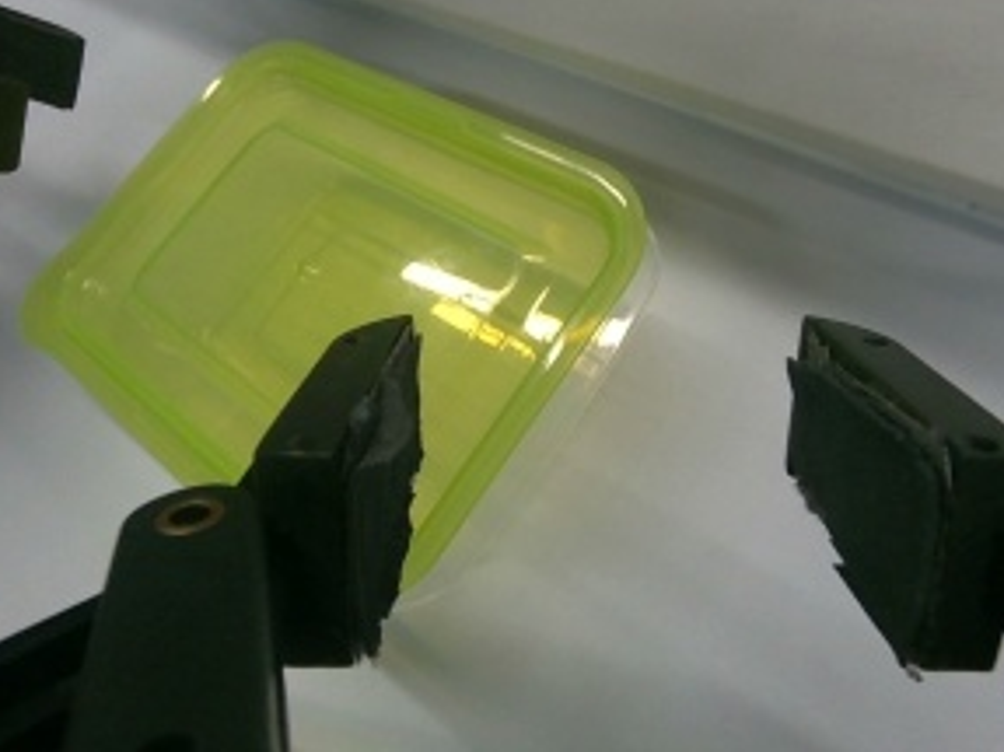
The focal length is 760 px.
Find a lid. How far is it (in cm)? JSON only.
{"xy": [470, 285], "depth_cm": 19.3}
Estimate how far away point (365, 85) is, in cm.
20.8
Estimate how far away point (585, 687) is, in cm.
17.6
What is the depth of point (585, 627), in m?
0.18
